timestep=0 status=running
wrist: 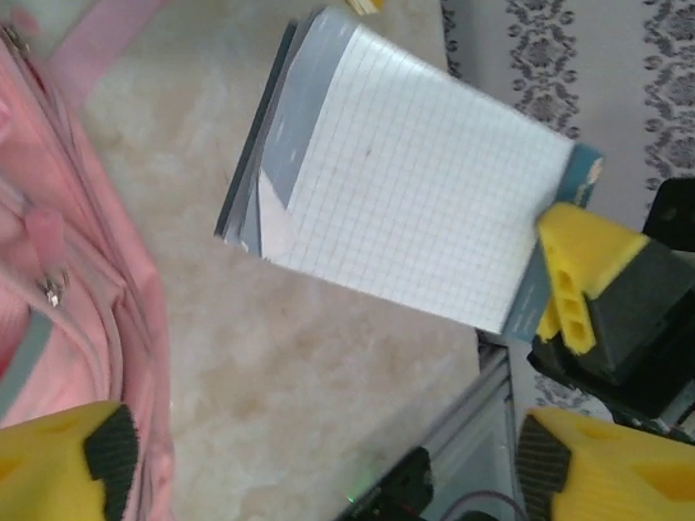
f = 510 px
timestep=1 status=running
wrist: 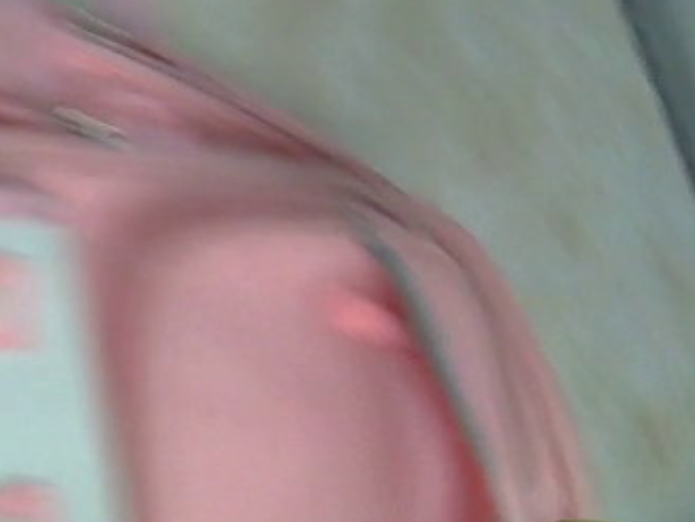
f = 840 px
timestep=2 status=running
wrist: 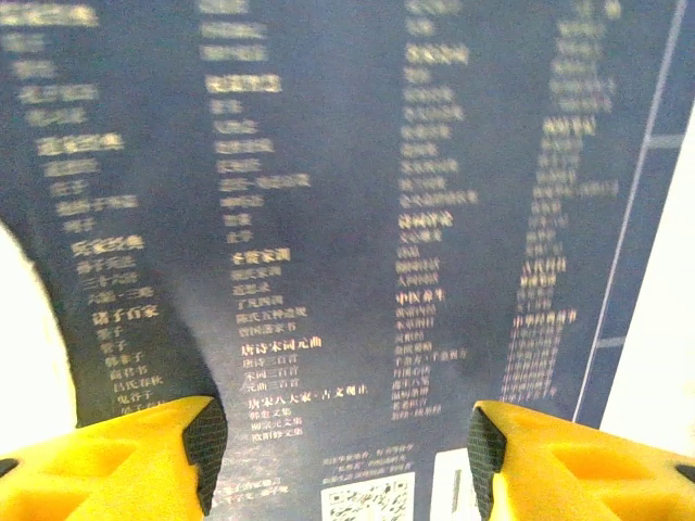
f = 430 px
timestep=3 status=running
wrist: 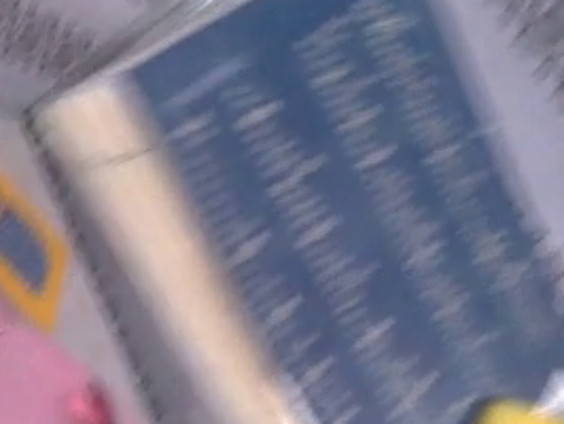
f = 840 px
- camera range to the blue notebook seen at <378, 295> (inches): 8.4
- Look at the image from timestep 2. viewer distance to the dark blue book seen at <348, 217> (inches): 3.6
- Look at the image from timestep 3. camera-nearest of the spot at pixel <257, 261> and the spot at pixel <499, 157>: spot at pixel <257, 261>
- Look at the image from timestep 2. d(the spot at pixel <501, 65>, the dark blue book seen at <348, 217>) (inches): 1.7
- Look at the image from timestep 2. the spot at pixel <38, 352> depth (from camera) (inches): 3.4
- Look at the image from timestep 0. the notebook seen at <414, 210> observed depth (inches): 7.9
